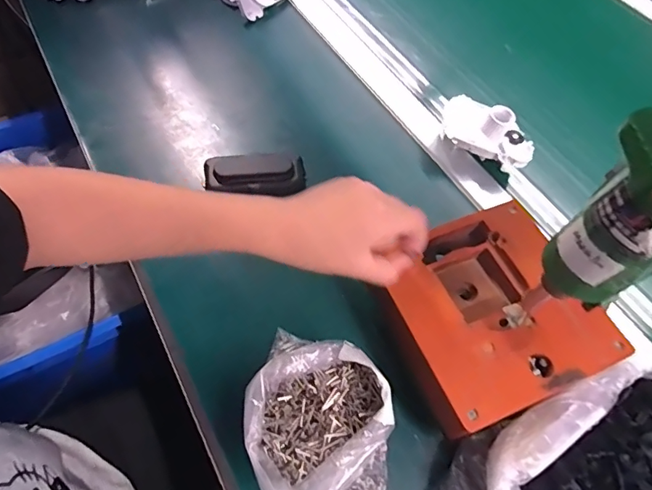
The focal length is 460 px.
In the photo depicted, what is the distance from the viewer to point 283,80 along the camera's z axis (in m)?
0.568

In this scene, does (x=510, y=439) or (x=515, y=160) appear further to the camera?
(x=515, y=160)

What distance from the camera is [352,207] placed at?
12.87 inches

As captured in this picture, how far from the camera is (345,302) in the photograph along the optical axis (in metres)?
0.450

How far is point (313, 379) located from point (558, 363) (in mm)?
183

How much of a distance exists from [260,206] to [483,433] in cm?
24.1

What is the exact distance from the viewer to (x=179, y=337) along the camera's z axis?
0.442m

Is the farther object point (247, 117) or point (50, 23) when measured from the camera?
point (50, 23)

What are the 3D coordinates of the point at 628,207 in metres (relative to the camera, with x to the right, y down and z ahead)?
(0.137, -0.018, 0.227)

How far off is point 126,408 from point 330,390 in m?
0.365

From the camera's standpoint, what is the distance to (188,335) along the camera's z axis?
444mm

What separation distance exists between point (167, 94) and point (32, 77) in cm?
102.5

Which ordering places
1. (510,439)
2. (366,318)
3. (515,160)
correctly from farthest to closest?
(515,160), (366,318), (510,439)

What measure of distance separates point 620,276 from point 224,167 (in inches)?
14.15

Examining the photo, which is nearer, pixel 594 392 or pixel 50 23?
pixel 594 392

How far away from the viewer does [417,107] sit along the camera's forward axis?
606mm

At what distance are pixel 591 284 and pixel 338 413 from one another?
7.73 inches

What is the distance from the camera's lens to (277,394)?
0.360 metres

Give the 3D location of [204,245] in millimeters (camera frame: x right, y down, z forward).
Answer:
(-92, 0, 339)

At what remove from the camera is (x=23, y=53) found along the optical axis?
3.825 ft

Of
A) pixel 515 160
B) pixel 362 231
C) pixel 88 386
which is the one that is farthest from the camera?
pixel 88 386

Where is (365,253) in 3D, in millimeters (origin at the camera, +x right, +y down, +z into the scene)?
(26, 5, 329)

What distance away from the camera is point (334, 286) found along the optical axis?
451 mm
